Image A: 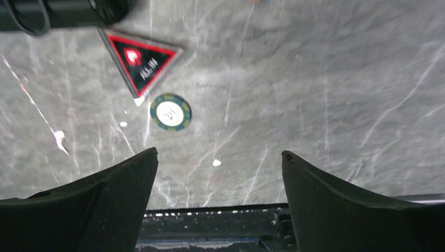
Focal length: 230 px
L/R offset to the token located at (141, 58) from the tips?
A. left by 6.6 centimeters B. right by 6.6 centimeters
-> A. left by 6.6 centimeters
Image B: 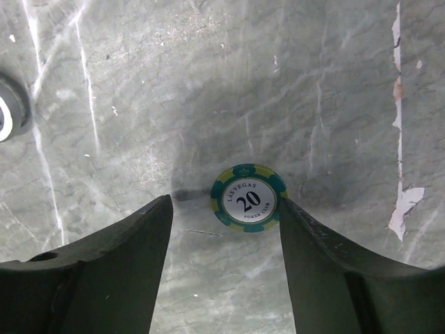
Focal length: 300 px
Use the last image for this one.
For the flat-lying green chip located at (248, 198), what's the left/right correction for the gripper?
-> Right by 1.2 centimeters.
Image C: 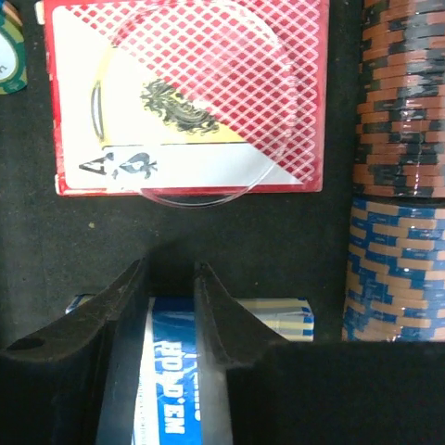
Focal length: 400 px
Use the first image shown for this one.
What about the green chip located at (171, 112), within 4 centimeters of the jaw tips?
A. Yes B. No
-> B. No
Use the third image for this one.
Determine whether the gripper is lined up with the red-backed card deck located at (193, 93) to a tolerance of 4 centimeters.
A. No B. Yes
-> A. No
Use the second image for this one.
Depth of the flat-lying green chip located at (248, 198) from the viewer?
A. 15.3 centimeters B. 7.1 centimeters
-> A. 15.3 centimeters
